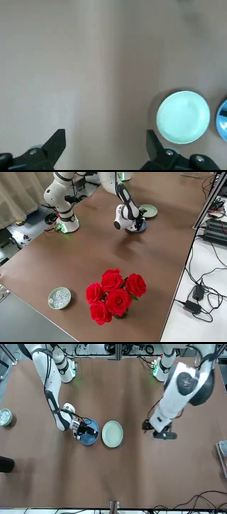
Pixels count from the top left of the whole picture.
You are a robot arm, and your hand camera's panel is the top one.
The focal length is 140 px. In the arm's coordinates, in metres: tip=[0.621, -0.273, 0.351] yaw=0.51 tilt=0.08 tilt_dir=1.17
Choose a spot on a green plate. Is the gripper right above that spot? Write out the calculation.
Green plate: pixel (182, 116)
Going straight down, the gripper lands at: (107, 93)
Offset right in the picture ≈ 0.281 m
Offset up in the picture ≈ -0.088 m
Picture right, in the arm's axes = (cos(yaw), sin(yaw)) = (cos(0.51), sin(0.51)) = (0.873, 0.488)
Picture up, in the arm's axes = (-sin(yaw), cos(yaw)) = (-0.488, 0.873)
Move = offset right × picture right + offset up × picture up = 0.281 × (0.873, 0.488) + (-0.088) × (-0.488, 0.873) = (0.288, 0.060) m
New position = tip + move = (0.621, -0.273) + (0.288, 0.060) = (0.909, -0.213) m
Distance to move = √(0.288² + 0.060²) = 0.294 m
Lined up (within 0.02 m)? 0.294 ≥ 0.02, so no
